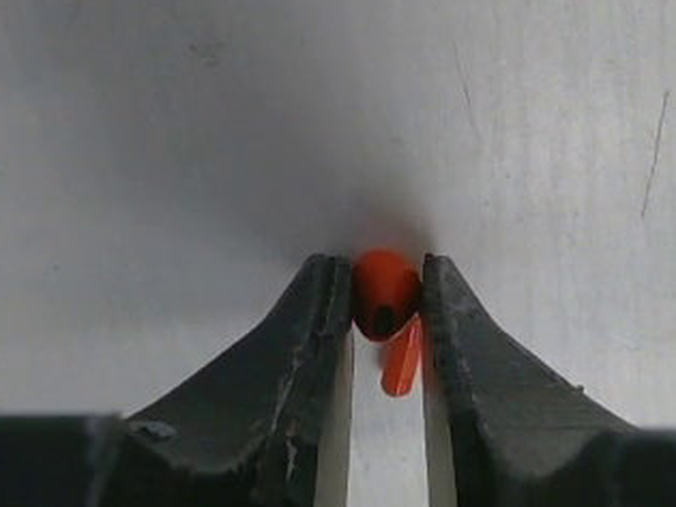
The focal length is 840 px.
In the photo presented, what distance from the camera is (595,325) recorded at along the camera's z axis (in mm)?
161

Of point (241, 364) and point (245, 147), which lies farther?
point (245, 147)

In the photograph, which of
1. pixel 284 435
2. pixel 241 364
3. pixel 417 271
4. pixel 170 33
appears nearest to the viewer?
pixel 284 435

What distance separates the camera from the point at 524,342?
0.162 metres

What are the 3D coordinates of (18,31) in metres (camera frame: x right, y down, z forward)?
(-0.050, -0.035, 0.132)

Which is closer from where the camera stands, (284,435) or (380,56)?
(284,435)

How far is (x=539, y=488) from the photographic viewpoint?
0.044m

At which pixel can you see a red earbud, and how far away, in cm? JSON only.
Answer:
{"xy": [383, 293], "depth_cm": 14.8}

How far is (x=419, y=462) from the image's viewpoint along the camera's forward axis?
0.177 metres

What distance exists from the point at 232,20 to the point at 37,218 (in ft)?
0.163

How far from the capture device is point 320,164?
0.472ft

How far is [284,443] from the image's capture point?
0.072 metres

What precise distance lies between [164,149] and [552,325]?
0.259 feet

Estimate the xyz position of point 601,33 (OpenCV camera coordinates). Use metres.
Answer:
(0.043, -0.036, 0.133)

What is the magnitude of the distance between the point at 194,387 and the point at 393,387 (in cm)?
7.8

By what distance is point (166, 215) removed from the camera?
0.148m

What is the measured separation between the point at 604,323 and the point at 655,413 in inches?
1.03

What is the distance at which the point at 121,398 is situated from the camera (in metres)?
0.168
